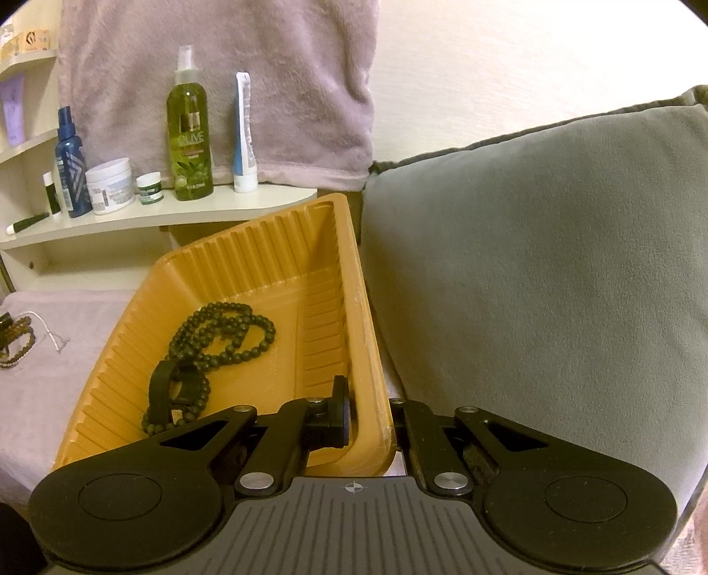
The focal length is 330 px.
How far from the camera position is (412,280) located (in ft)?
0.780

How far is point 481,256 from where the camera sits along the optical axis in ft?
0.622

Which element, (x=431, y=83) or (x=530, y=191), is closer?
(x=530, y=191)

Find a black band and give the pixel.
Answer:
(170,387)

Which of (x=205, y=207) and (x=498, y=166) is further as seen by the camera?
(x=205, y=207)

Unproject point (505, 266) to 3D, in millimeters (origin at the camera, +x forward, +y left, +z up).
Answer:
(175, -84, 20)

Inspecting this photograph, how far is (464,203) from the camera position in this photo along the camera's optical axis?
8.15 inches

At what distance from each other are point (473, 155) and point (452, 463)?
0.230 m

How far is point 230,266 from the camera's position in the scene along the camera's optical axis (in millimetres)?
311

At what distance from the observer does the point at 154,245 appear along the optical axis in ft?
1.339

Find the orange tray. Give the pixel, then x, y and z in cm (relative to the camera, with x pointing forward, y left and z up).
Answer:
(283,247), at (30.7, 7.1, 5.2)

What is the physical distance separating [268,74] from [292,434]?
1.193 ft

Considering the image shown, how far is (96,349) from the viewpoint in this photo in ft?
0.857

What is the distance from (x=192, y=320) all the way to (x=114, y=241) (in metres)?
0.258

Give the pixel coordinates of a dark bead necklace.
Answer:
[225,330]

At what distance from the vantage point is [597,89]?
1.091ft

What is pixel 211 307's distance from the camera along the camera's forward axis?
1.001 ft

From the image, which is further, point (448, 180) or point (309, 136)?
point (309, 136)

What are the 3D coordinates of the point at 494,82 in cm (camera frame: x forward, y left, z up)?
(34.7, -18.3, 29.6)

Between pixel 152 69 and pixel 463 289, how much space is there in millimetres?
406

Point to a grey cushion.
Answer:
(552, 265)
